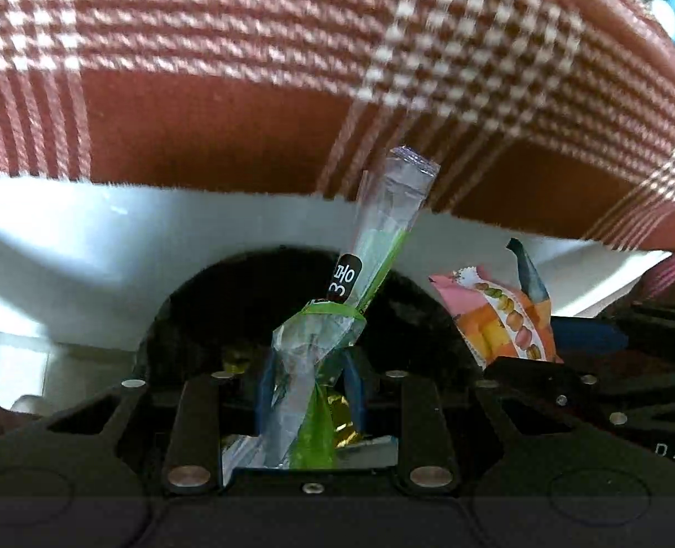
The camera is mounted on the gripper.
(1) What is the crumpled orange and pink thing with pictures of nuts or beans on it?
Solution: a snack wrapper
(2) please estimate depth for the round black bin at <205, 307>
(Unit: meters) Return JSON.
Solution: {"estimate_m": 0.322}
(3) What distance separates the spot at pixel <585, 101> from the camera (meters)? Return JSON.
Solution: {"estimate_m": 0.166}
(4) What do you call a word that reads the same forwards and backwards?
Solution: A word that reads the same both ways is called a palindrome.
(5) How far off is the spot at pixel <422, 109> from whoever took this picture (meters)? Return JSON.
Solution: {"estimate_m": 0.175}
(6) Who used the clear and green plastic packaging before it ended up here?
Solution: The photo can't tell me who used that packaging.
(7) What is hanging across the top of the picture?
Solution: a checked cloth
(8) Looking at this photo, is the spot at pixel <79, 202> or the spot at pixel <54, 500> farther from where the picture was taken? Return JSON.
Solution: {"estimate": "spot at pixel <79, 202>"}
